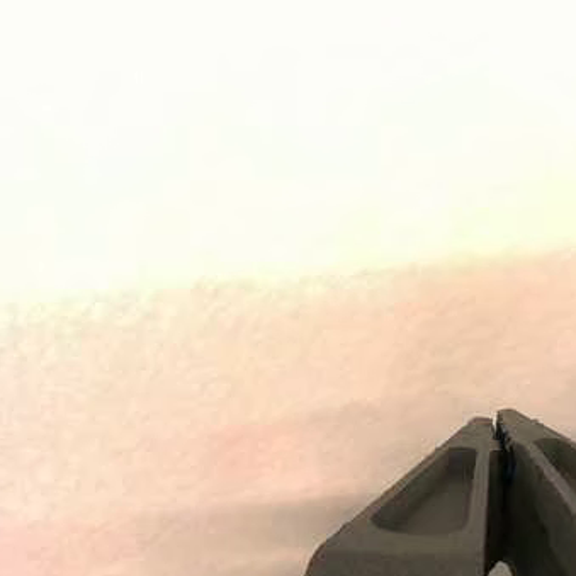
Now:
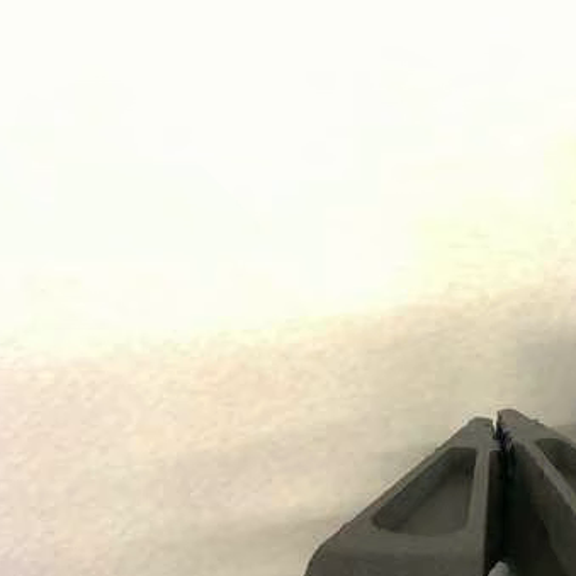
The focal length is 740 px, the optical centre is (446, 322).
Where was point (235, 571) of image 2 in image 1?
out of view
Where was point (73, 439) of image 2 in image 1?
[250, 460]
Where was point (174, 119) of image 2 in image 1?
[366, 106]
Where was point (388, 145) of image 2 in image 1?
out of view
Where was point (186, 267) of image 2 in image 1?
[376, 274]
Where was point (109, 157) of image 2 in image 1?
[294, 145]
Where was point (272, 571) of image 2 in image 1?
out of view
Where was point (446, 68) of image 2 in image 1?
out of view
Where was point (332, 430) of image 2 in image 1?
hidden
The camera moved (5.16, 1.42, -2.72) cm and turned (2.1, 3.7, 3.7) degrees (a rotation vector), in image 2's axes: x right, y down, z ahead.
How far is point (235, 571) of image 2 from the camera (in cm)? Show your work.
Same point in image 1: out of view, so can't triangulate
Estimated depth ≈ 22.9 cm
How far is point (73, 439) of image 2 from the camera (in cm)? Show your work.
Same point in image 1: (250, 460)
Lens distortion: small
Corrected for the turn = (250, 460) rotated by (-2.1, -3.7, -3.7) degrees = (207, 506)
Disparity in x = 207 − 73 = 134 px
Pixels from centre = 207 − 446 = -239 px
Depth = (focal length × move right − pixels from centre × move ahead) ÷ disparity = (740 × 5.16 − (-239) × (-2.72)) ÷ 134 = (3818.4 − 650.08) ÷ 134 = 3168.32 ÷ 134 = 23.6 cm
